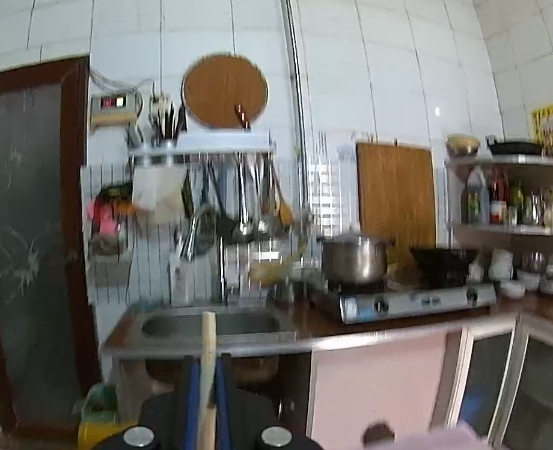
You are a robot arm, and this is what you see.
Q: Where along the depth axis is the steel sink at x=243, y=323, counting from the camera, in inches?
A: The steel sink at x=243, y=323 sits about 47 in away.
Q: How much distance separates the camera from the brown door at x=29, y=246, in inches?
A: Its depth is about 55 in.
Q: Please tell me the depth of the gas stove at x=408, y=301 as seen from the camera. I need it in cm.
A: About 120 cm from the camera.
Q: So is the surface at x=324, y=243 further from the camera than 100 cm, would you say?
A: Yes.
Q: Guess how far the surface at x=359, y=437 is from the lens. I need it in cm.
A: Close to 116 cm.
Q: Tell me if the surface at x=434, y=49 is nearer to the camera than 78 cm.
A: No.
